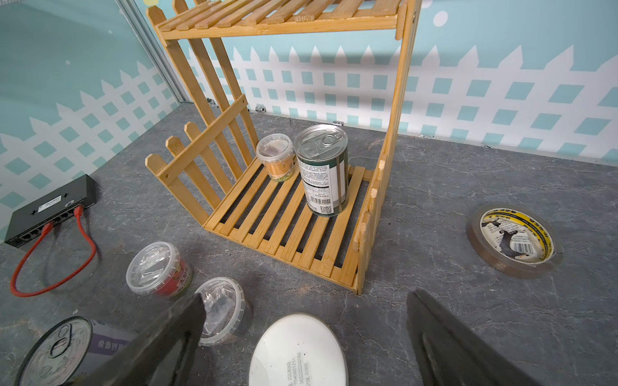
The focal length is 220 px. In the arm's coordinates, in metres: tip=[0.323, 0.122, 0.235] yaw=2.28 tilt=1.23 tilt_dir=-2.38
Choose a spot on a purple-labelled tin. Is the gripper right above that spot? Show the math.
Purple-labelled tin: at (56, 347)
Where the gripper would land: (326, 359)
Offset right in the image: about -0.310 m
Offset up in the image: about 0.015 m
Image right, in the arm's axes = (cos(yaw), sin(yaw)) = (cos(2.28), sin(2.28)) = (-0.651, 0.759)
Image up, in the arm's axes = (-sin(yaw), cos(yaw)) = (-0.759, -0.651)
Move = offset right * image right + offset up * image up = -0.310 * (-0.651, 0.759) + 0.015 * (-0.759, -0.651) = (0.190, -0.245) m
New position = tip + move = (0.323, 0.122) + (0.190, -0.245) = (0.513, -0.123) m
Length of the move = sqrt(0.190^2 + (-0.245)^2) = 0.310 m
Lined up (within 0.02 m)? 0.310 >= 0.02, so no
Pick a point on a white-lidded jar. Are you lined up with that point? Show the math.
White-lidded jar: at (297, 351)
Where the gripper would land: (326, 359)
Offset right in the image: about -0.026 m
Offset up in the image: about 0.005 m
Image right, in the arm's axes = (cos(yaw), sin(yaw)) = (cos(2.28), sin(2.28)) = (-0.651, 0.759)
Image up, in the arm's axes = (-sin(yaw), cos(yaw)) = (-0.759, -0.651)
Move = offset right * image right + offset up * image up = -0.026 * (-0.651, 0.759) + 0.005 * (-0.759, -0.651) = (0.013, -0.023) m
New position = tip + move = (0.323, 0.122) + (0.013, -0.023) = (0.336, 0.099) m
Length of the move = sqrt(0.013^2 + (-0.023)^2) = 0.026 m
Lined up (within 0.02 m)? 0.026 >= 0.02, so no
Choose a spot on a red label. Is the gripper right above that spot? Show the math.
Red label: at (174, 281)
Where the gripper would land: (326, 359)
Offset right in the image: about -0.227 m
Offset up in the image: about 0.097 m
Image right, in the arm's axes = (cos(yaw), sin(yaw)) = (cos(2.28), sin(2.28)) = (-0.651, 0.759)
Image up, in the arm's axes = (-sin(yaw), cos(yaw)) = (-0.759, -0.651)
Move = offset right * image right + offset up * image up = -0.227 * (-0.651, 0.759) + 0.097 * (-0.759, -0.651) = (0.074, -0.235) m
New position = tip + move = (0.323, 0.122) + (0.074, -0.235) = (0.397, -0.113) m
Length of the move = sqrt(0.074^2 + (-0.235)^2) = 0.246 m
Lined up (within 0.02 m)? 0.246 >= 0.02, so no
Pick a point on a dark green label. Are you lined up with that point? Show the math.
Dark green label: at (322, 171)
Where the gripper would land: (326, 359)
Offset right in the image: about 0.007 m
Offset up in the image: about 0.193 m
Image right, in the arm's axes = (cos(yaw), sin(yaw)) = (cos(2.28), sin(2.28)) = (-0.651, 0.759)
Image up, in the arm's axes = (-sin(yaw), cos(yaw)) = (-0.759, -0.651)
Move = offset right * image right + offset up * image up = 0.007 * (-0.651, 0.759) + 0.193 * (-0.759, -0.651) = (-0.151, -0.120) m
New position = tip + move = (0.323, 0.122) + (-0.151, -0.120) = (0.172, 0.002) m
Length of the move = sqrt((-0.151)^2 + (-0.120)^2) = 0.193 m
Lined up (within 0.02 m)? 0.193 >= 0.02, so no
